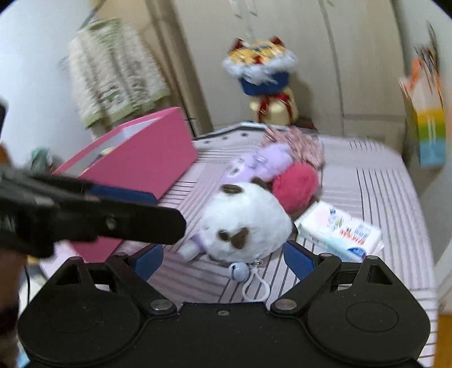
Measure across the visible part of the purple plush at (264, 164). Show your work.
Physical span ~ 9.6 cm
Edges: (222, 180), (290, 155)
Apparent span = sqrt((290 - 222)**2 + (180 - 155)**2) = 72 px
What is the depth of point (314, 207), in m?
0.214
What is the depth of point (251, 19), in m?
0.703
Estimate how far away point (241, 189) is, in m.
0.171
